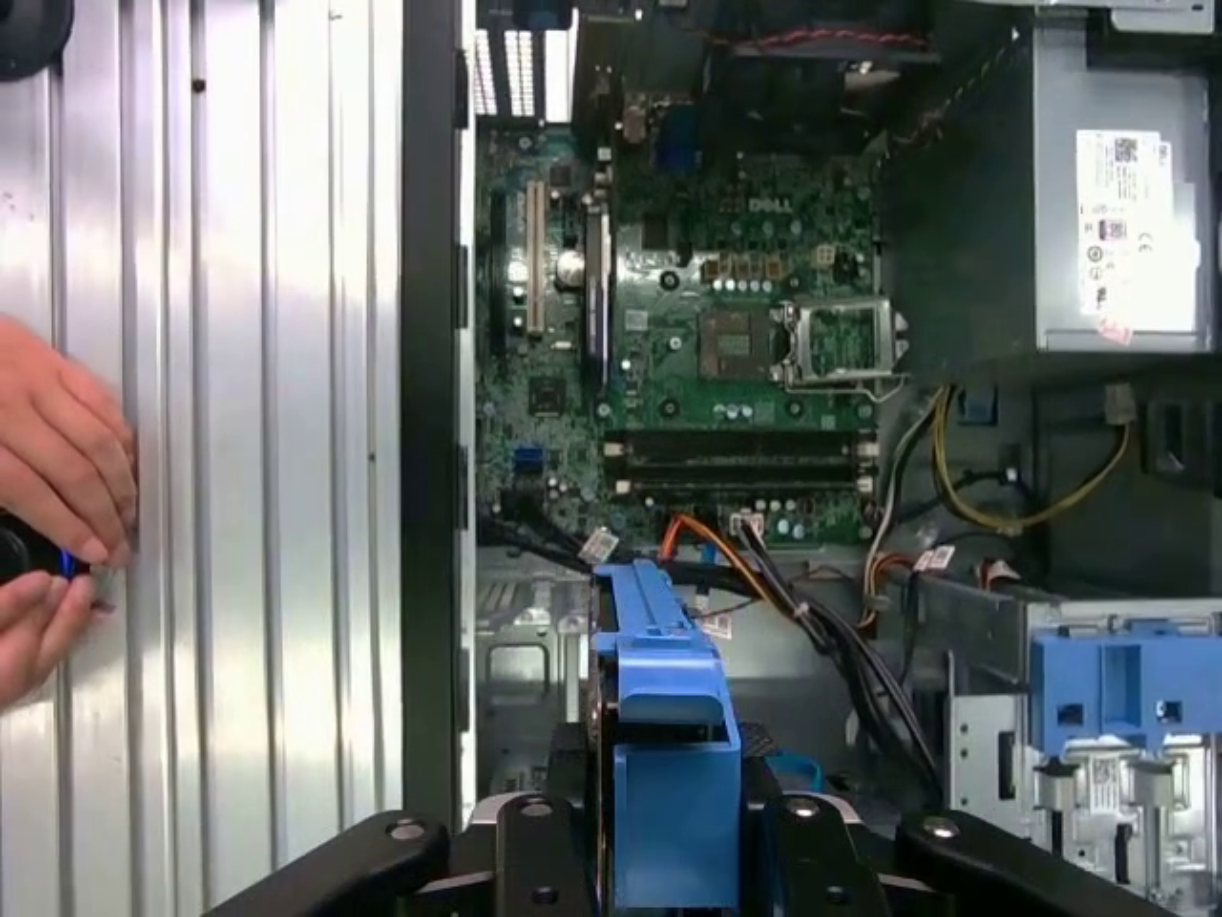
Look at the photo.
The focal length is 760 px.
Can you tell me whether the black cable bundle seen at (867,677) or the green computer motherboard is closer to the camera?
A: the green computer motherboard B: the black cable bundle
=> B: the black cable bundle
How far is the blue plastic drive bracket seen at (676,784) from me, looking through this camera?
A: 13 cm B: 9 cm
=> A: 13 cm
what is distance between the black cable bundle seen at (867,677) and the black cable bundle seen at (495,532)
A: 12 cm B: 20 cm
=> B: 20 cm
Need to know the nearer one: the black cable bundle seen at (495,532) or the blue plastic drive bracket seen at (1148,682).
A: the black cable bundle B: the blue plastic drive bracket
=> B: the blue plastic drive bracket
